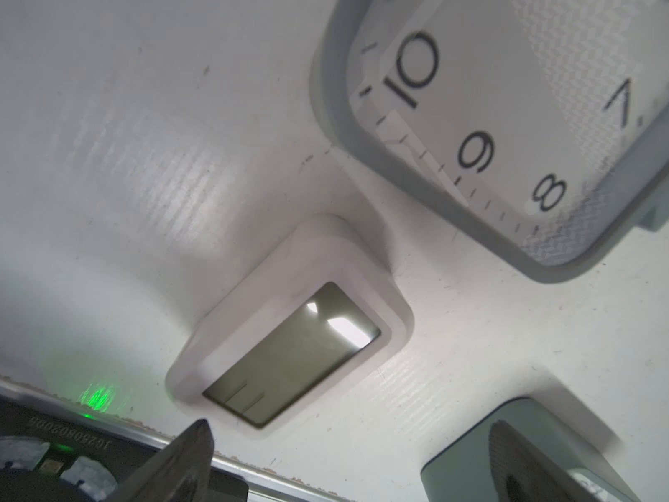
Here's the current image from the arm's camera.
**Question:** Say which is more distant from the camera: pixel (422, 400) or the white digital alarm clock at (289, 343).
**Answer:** pixel (422, 400)

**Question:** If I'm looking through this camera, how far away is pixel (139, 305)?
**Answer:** roughly 11.4 cm

